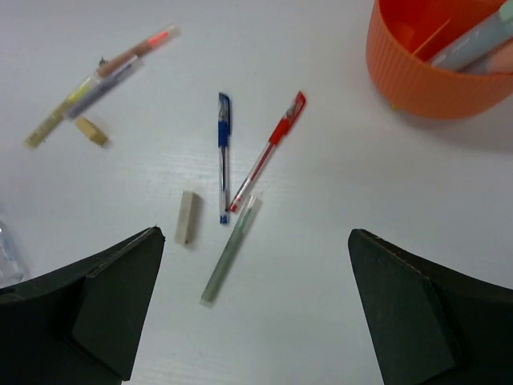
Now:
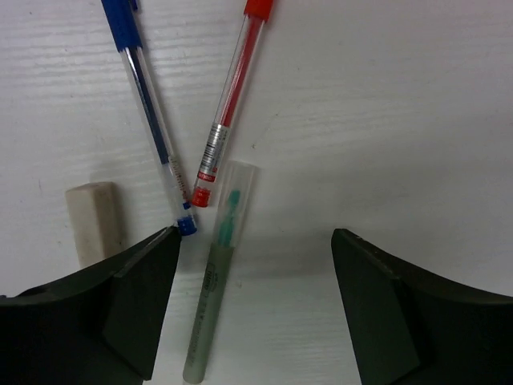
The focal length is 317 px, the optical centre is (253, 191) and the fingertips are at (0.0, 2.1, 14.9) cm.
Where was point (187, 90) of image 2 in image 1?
[240, 165]
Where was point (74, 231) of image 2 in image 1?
[181, 206]
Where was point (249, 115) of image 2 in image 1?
[262, 179]
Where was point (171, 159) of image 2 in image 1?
[226, 190]
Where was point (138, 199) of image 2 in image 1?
[207, 206]
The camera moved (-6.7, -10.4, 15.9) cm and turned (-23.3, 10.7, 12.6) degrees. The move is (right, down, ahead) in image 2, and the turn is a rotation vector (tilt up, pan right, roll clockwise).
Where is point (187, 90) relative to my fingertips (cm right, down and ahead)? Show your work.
Same point in image 1: (240, 165)
Lens distortion: small
Without the rotation = (240, 165) rotated by (23.3, -10.7, -12.6) degrees = (151, 32)
Parallax in y = 32 − 90 = -58 px
Pixels from centre = 32 − 191 = -159 px
Depth = (focal length × move down − pixels from centre × move ahead) ÷ parallax = (317 × (-10.4) − (-159) × 15.9) ÷ (-58) = (-3296.8 − (-2528.1)) ÷ (-58) = -768.7 ÷ (-58) = 13.3 cm
Right of the camera = (x − centre x) × depth ÷ focal length = (187 − 253) × 13.3 ÷ 317 = -2.8 cm
Down from the camera = (y − centre y) × depth ÷ focal length = (90 − 191) × 13.3 ÷ 317 = -4.2 cm
From the fingertips = (right, down, depth) − fingertips = (-2.8, -4.2, 13.3) − (0.0, 2.1, 14.9) = (-2.8, -6.3, -1.6) cm
Would closing now pinch that exact spot? no
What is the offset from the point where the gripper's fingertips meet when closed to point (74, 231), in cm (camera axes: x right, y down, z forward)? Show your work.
Same point in image 1: (181, 206)
Lens distortion: small
Without the rotation = (181, 206) rotated by (23.3, -10.7, -12.6) degrees = (99, 94)
Parallax in y = 94 − 231 = -137 px
Pixels from centre = 94 − 191 = -97 px
Depth = (focal length × move down − pixels from centre × move ahead) ÷ parallax = (317 × (-10.4) − (-97) × 15.9) ÷ (-137) = (-3296.8 − (-1542.3)) ÷ (-137) = -1754.5 ÷ (-137) = 12.8 cm
Right of the camera = (x − centre x) × depth ÷ focal length = (74 − 253) × 12.8 ÷ 317 = -7.2 cm
Down from the camera = (y − centre y) × depth ÷ focal length = (231 − 191) × 12.8 ÷ 317 = 1.6 cm
From the fingertips = (right, down, depth) − fingertips = (-7.2, 1.6, 12.8) − (0.0, 2.1, 14.9) = (-7.2, -0.5, -2.1) cm
Would closing now pinch that exact spot? no
